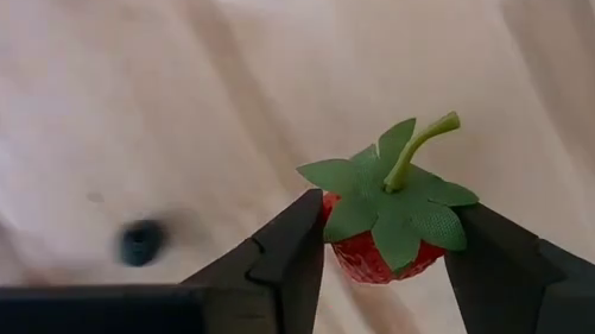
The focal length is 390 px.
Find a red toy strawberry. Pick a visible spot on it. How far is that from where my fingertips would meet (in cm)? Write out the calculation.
Where the fingertips would meet: pixel (389, 209), depth ~ 11.0 cm
Red toy strawberry: pixel (392, 221), depth ~ 9.1 cm
Ahead = object depth - fingertip depth = 9.1 - 11.0 = -1.9 cm
Right of the fingertips ~ -0.1 cm
Down from the fingertips ~ 0.0 cm
Distance = sqrt(ahead**2 + right**2 + down**2) = sqrt((-1.9)**2 + (-0.1)**2 + 0.0**2) = 1.9 cm
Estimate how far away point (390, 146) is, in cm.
11.0
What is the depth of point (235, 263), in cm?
6.4
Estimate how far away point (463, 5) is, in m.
0.128
